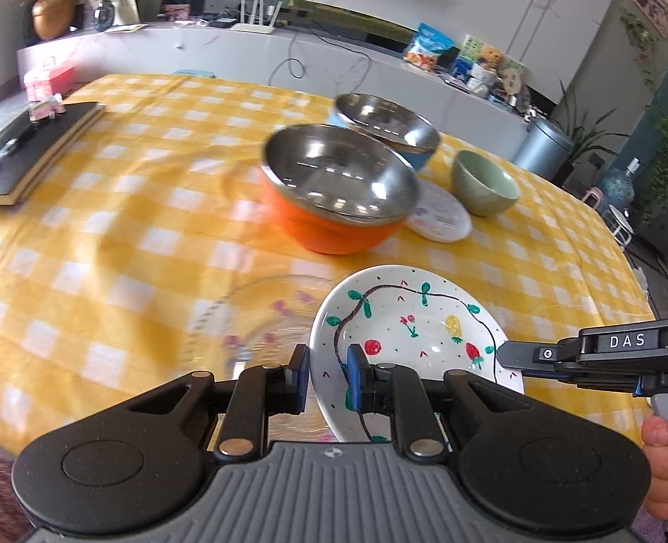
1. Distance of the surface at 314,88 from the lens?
136.7 centimeters.
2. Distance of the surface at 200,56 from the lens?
120.7 centimeters.
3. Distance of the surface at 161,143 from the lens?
31.6 centimeters.
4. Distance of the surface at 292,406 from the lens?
9.8 centimeters.
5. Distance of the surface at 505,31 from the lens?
120.2 centimeters.
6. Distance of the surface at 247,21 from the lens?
122.1 centimeters.
